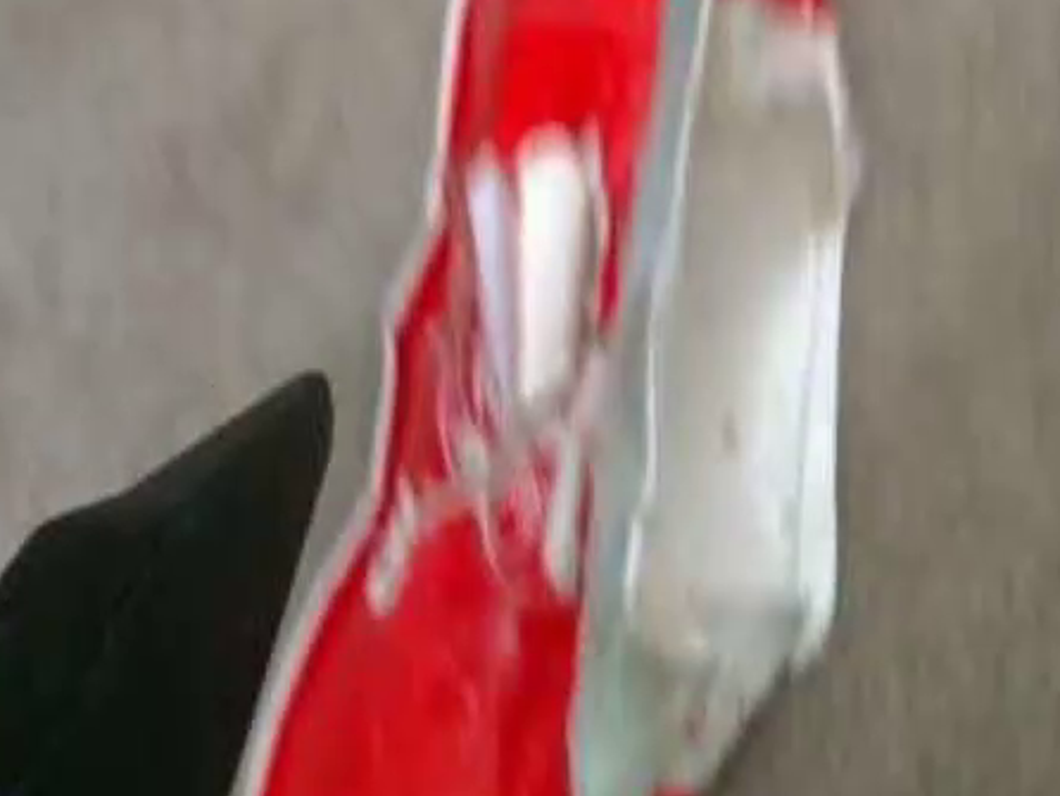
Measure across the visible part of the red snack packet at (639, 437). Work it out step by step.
Actual span ≈ 8.0 cm
Edge pixels: (387, 371), (832, 489)
Span in pixels = √((832 - 387)² + (489 - 371)²) = 460 px
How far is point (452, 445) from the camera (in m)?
0.191
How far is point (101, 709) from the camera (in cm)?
8.2
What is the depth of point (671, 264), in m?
0.177
